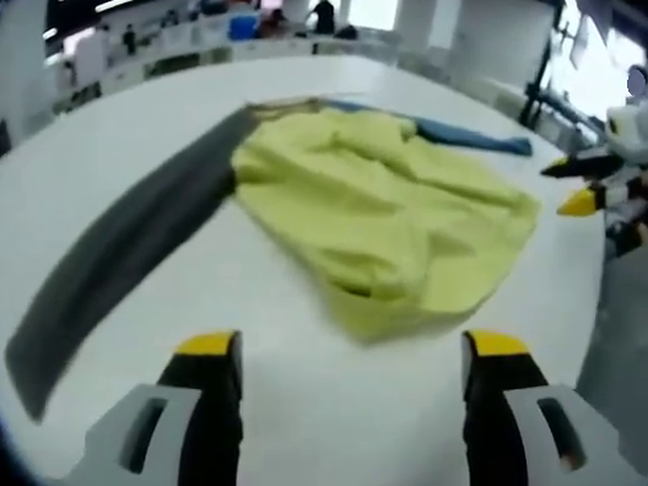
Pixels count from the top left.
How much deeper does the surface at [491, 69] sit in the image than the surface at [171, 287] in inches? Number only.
114.4
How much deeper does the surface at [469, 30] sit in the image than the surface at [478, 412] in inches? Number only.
114.0
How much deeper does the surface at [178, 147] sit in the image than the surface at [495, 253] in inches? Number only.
3.6
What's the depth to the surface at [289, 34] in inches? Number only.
74.8
